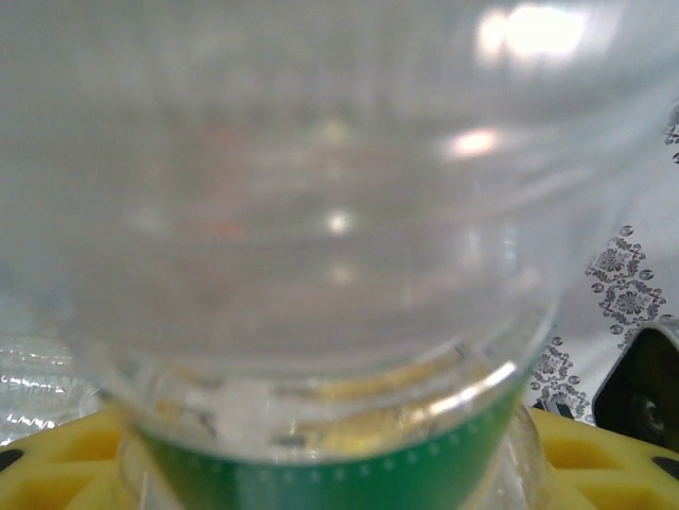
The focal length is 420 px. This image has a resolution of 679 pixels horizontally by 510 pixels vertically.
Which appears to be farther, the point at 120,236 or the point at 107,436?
the point at 120,236

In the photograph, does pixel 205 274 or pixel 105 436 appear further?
pixel 205 274

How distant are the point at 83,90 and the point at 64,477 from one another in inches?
6.62

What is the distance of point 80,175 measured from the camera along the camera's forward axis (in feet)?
0.584

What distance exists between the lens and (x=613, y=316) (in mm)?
541

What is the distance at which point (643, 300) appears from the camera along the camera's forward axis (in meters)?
0.518

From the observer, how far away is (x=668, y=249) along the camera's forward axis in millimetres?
493

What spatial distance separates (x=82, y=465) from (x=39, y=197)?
0.156 meters

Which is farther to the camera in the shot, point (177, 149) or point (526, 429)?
point (177, 149)

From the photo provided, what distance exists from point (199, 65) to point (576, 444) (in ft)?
0.608

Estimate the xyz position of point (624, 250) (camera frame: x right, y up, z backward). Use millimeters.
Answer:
(368, 10, -520)

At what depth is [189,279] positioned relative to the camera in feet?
0.563

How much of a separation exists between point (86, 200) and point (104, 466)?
0.486 feet

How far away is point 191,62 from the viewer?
0.582 feet

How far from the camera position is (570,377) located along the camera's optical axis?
0.588m

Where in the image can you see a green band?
[340, 483]

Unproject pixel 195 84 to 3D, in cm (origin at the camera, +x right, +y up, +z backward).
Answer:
(-5.9, 7.5, -17.8)

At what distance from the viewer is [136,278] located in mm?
173
